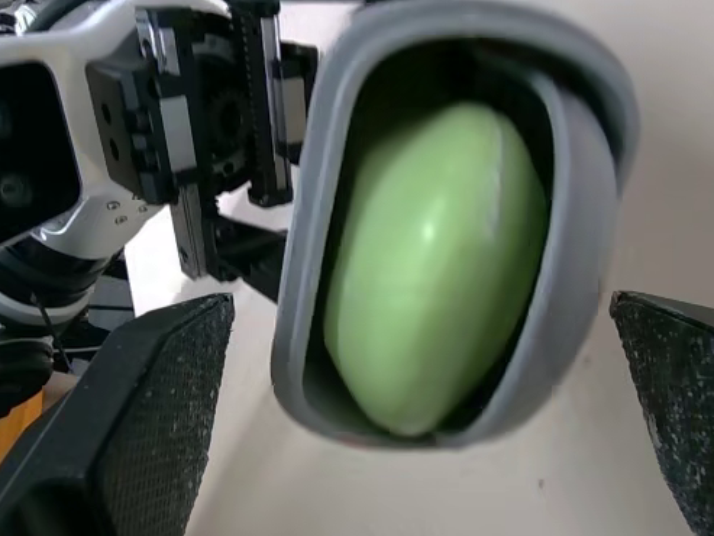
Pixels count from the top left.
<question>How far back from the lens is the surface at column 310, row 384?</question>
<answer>~0.085 m</answer>
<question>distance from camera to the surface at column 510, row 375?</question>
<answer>~0.076 m</answer>
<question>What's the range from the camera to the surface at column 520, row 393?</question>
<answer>~0.078 m</answer>
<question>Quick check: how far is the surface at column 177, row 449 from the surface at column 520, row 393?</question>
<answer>~0.047 m</answer>
